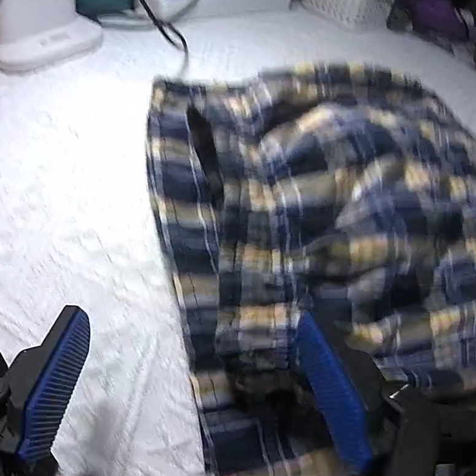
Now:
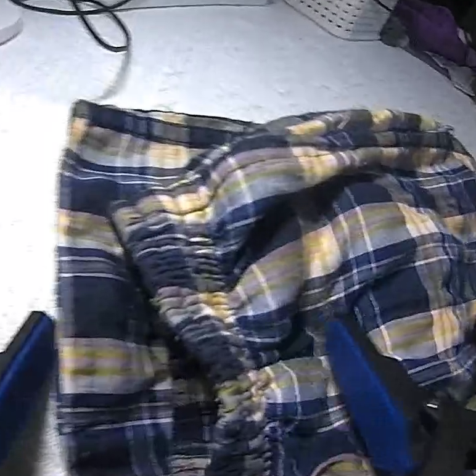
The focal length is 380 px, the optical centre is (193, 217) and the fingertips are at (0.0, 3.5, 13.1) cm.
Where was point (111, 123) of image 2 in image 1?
[180, 90]
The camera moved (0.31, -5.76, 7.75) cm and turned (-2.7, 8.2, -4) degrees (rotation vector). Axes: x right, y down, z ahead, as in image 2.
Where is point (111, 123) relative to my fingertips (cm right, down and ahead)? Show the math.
Match in image 1: (180, 90)
Lens distortion: small
Corrected for the turn = (180, 90) rotated by (2.7, -8.2, 4) degrees = (134, 65)
Parallax in y = 65 − 123 = -58 px
Pixels from centre = 65 − 217 = -152 px
Depth = (focal length × move down − pixels from centre × move ahead) ÷ parallax = (380 × (-5.76) − (-152) × 7.75) ÷ (-58) = (-2188.8 − (-1178)) ÷ (-58) = -1010.8 ÷ (-58) = 17.4 cm
Right of the camera ≈ -3.9 cm
Down from the camera ≈ -4.5 cm
Offset = (right, down, depth) − fingertips = (-3.9, -4.5, 17.4) − (0.0, 3.5, 13.1) = (-3.9, -8.0, 4.3) cm
Would the fingertips close on that exact spot? no
